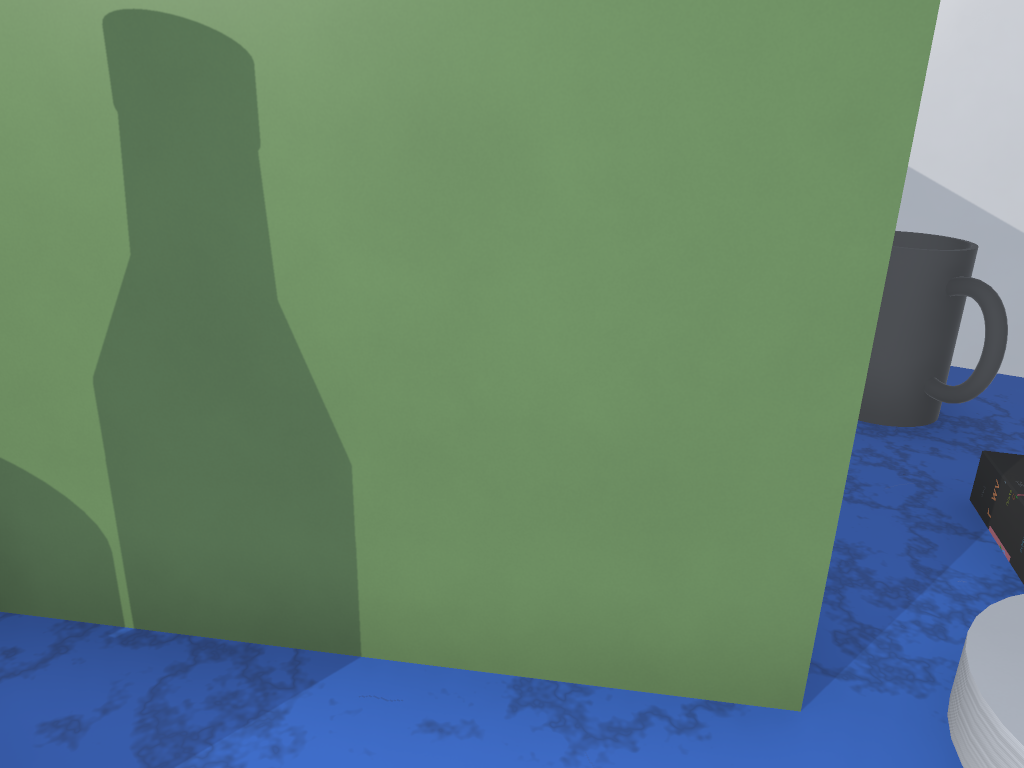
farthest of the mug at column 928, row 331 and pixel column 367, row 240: The mug at column 928, row 331
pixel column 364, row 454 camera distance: 0.23 metres
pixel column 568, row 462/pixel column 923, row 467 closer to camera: Pixel column 568, row 462
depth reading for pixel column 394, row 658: 0.25 metres
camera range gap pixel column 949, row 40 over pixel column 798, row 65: 0.47 metres
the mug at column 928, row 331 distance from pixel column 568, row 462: 0.30 metres
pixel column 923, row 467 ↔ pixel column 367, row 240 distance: 0.32 metres
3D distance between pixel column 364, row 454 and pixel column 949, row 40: 0.66 metres
